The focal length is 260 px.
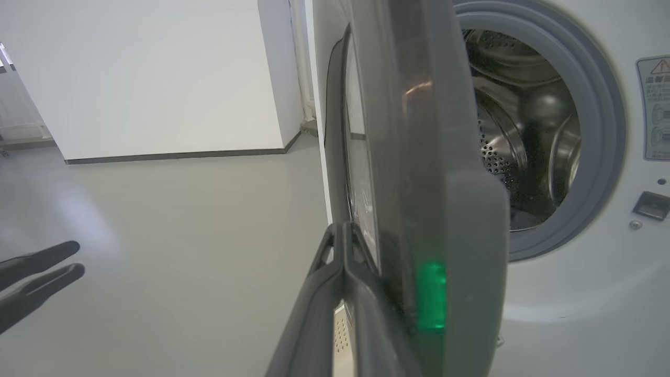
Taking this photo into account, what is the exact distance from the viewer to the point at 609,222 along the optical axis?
21.4cm

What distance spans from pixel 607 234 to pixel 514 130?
1.216ft

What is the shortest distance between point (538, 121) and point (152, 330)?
960 millimetres

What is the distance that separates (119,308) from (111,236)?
39.6 cm

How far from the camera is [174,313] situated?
0.649 metres

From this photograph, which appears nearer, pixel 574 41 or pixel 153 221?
pixel 574 41

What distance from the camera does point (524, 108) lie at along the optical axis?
0.496 metres

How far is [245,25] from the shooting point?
1264 millimetres

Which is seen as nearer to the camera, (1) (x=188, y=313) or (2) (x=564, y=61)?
(2) (x=564, y=61)

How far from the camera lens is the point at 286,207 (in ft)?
3.458

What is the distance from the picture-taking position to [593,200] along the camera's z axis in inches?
8.63

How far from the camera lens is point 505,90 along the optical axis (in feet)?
1.651

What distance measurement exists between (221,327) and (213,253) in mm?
286

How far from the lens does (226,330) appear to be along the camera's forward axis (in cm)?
60.1

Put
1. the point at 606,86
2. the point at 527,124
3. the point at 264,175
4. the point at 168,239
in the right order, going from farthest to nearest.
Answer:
the point at 264,175 > the point at 168,239 > the point at 527,124 > the point at 606,86

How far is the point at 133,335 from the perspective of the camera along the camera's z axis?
1.960 ft

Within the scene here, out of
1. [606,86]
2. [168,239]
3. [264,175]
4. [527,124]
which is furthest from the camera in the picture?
[264,175]

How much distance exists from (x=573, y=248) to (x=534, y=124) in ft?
1.138

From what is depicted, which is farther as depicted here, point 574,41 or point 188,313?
point 188,313

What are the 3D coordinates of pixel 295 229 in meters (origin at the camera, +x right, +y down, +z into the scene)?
(-0.133, 0.154, 0.922)

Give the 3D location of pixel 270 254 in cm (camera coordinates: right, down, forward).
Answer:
(-19.5, 21.6, 81.8)

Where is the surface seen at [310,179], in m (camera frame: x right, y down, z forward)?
(-0.107, -0.029, 1.256)

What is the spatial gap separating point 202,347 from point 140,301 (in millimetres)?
265
